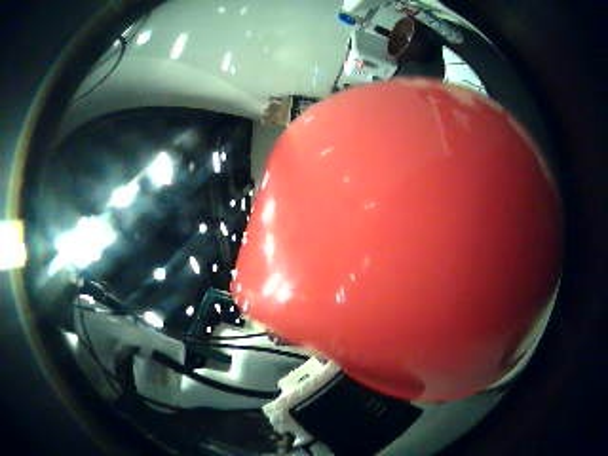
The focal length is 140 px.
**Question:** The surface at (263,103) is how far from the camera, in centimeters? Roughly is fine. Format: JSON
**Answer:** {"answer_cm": 219}

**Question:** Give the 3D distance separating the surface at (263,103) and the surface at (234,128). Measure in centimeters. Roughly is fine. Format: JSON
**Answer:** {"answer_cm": 272}

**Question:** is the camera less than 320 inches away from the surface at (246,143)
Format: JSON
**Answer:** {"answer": true}

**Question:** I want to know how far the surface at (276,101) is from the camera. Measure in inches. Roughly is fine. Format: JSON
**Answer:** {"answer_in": 73}

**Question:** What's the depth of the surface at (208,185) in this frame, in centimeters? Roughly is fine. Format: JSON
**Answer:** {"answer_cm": 374}

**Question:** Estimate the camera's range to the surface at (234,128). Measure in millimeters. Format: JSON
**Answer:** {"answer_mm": 4138}

